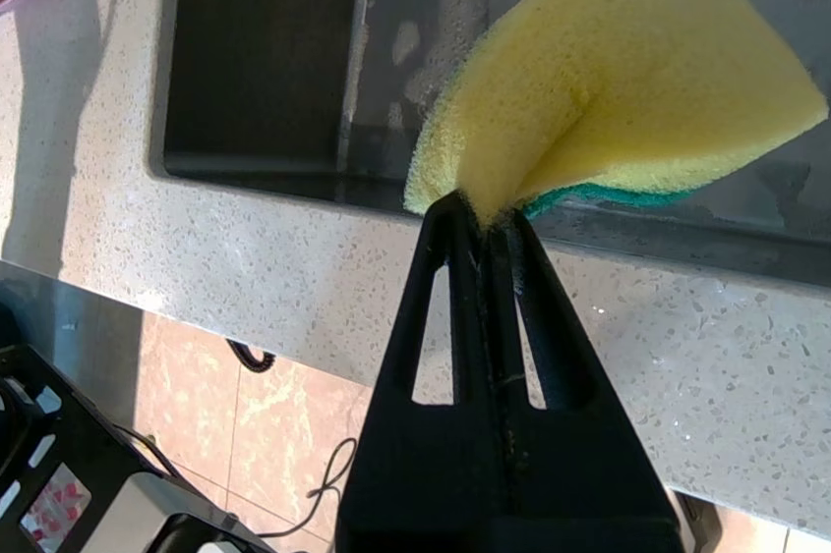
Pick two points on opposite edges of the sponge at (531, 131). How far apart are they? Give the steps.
Actual size ~ 8.2 cm
Edge pixels: (406, 205), (750, 5)
Apparent size = sqrt((750 - 406)**2 + (205 - 5)**2) = 398 px
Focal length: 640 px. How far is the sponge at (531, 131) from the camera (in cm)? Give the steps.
Distance from the camera = focal length * actual size / apparent size = 640 * 8.2 / 398 = 13.2 cm
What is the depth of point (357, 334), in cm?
37.4
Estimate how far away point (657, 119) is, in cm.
12.6
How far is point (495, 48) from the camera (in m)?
0.122
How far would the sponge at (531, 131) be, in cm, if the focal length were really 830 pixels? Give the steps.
Distance from the camera = focal length * actual size / apparent size = 830 * 8.2 / 398 = 17.1 cm
